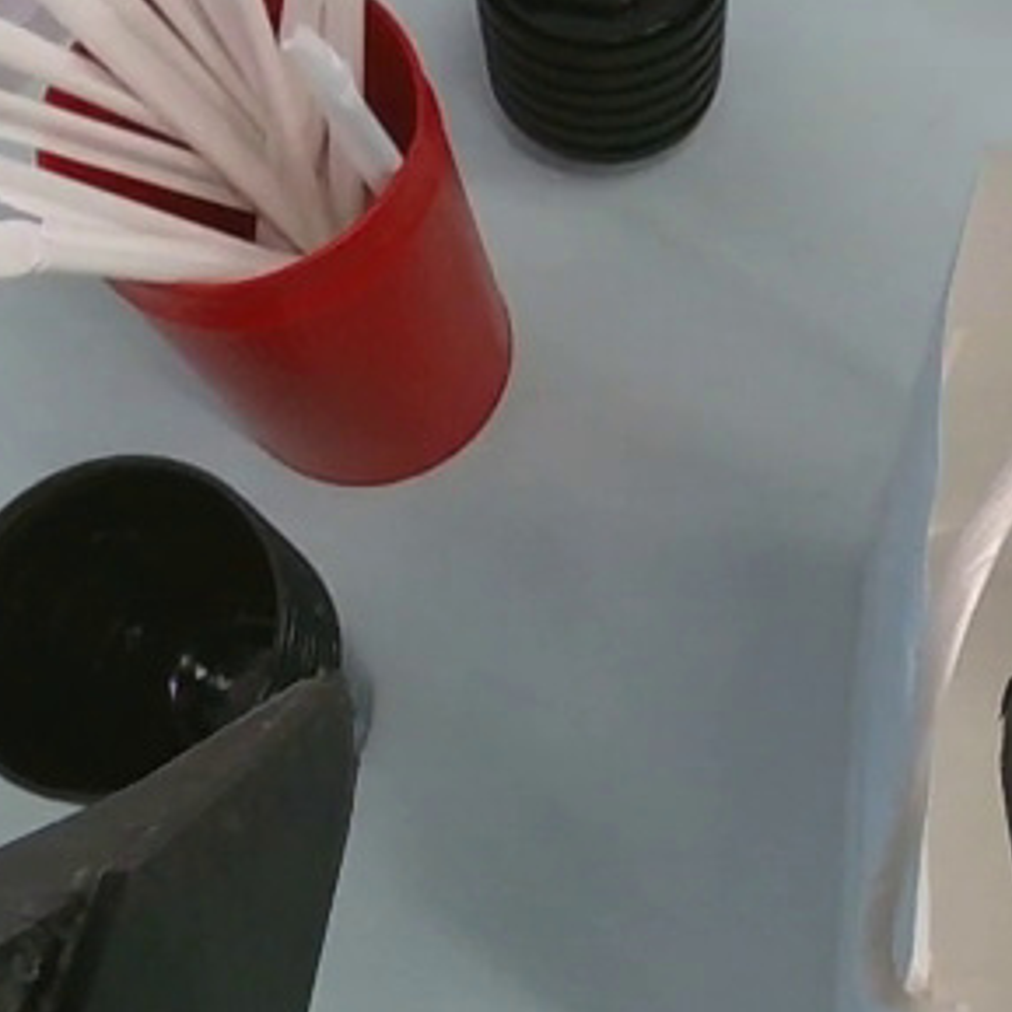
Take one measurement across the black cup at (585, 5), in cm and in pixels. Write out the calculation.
Physical size ~ 8.5 cm
Edge pixels: (477, 5), (726, 5)
Size in the image = 726 - 477 = 249 px
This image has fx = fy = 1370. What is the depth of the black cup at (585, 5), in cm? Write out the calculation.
Distance from the camera = focal length * physical size / size in the image = 1370 * 8.5 / 249 = 46.8 cm
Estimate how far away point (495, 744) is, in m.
0.467
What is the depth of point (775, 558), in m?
0.483
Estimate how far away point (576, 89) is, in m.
0.474
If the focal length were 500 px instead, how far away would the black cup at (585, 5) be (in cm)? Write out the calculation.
Distance from the camera = focal length * physical size / size in the image = 500 * 8.5 / 249 = 17.1 cm
